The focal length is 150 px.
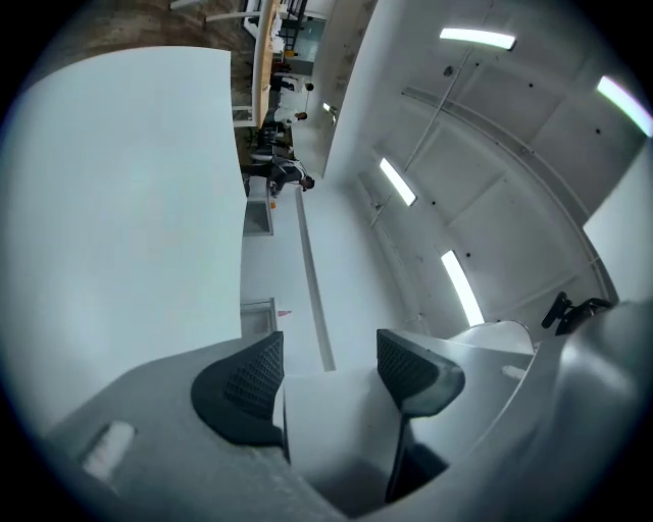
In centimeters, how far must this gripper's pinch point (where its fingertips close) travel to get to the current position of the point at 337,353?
232.8

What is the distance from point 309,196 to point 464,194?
10.108ft

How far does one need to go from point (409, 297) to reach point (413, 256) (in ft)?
2.391

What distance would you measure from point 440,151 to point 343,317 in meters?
3.089

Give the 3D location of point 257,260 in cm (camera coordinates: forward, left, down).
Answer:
(253.3, 124.2, 6.5)

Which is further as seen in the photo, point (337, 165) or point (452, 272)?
point (337, 165)

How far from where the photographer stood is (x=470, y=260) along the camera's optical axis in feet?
5.394

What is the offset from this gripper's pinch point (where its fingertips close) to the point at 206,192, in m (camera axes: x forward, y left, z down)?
(0.130, 0.246, -0.179)

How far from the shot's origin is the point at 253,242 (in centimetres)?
270.2

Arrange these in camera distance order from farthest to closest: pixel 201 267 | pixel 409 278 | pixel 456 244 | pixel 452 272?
pixel 409 278, pixel 456 244, pixel 452 272, pixel 201 267

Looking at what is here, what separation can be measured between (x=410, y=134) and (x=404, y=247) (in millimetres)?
2228

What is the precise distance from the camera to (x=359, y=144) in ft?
10.060

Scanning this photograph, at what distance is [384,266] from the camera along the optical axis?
9.584 ft

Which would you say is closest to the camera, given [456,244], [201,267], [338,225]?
[201,267]

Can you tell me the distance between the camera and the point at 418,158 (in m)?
2.253

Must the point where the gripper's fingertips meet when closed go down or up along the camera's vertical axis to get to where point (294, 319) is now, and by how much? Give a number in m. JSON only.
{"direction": "down", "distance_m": 0.893}

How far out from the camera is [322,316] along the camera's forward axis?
2.272 m

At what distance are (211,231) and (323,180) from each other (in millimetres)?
4074

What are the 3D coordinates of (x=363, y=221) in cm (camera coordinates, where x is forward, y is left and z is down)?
(344.1, -80.1, -81.0)

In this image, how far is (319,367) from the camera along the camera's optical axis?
1.906 metres

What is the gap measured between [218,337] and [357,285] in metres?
2.494

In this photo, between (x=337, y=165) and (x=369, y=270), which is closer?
(x=369, y=270)

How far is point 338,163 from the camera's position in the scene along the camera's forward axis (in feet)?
11.288

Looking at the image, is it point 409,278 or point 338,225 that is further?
point 338,225

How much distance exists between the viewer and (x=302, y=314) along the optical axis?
2245 millimetres

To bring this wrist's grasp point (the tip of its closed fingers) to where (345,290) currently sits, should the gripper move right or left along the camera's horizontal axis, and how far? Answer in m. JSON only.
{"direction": "right", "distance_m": 0.267}

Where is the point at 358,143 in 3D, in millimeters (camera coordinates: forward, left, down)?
(3043, -685, -2630)
